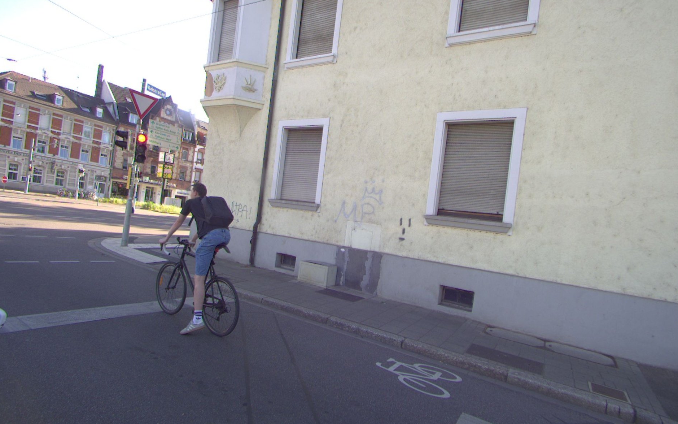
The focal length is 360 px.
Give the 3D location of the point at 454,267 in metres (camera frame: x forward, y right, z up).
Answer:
(6.43, 2.10, -0.97)

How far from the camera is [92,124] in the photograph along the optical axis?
52.3 metres

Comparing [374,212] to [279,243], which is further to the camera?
[279,243]

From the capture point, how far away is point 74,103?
5231cm

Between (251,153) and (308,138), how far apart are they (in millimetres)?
1742

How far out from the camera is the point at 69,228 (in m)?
12.9

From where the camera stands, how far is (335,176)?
26.3ft

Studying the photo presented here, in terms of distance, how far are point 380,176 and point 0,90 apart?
57.1m

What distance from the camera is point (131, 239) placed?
11.9m

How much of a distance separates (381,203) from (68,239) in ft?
30.3

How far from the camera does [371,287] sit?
23.7 ft

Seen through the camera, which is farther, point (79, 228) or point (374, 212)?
point (79, 228)

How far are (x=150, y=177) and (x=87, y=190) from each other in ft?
29.5

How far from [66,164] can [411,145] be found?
5829 cm

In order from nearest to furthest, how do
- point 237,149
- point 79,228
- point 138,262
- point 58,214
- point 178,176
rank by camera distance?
point 138,262
point 237,149
point 79,228
point 58,214
point 178,176

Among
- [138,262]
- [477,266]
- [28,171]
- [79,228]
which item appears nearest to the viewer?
[477,266]

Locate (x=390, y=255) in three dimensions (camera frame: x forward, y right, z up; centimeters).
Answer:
(712, 104, -84)

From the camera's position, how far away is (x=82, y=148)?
51.6m

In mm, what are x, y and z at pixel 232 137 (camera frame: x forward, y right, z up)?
(9846, -2925, 1949)

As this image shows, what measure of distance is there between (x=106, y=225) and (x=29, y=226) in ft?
12.5

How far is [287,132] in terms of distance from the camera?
8.98 meters

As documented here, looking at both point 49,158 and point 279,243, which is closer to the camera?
point 279,243

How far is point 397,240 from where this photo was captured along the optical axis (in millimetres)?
7116
